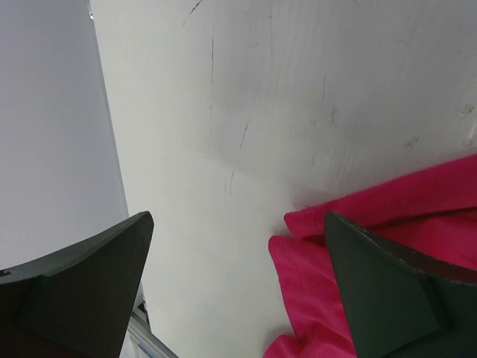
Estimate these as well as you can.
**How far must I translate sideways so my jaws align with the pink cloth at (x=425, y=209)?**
Right by 84 millimeters.

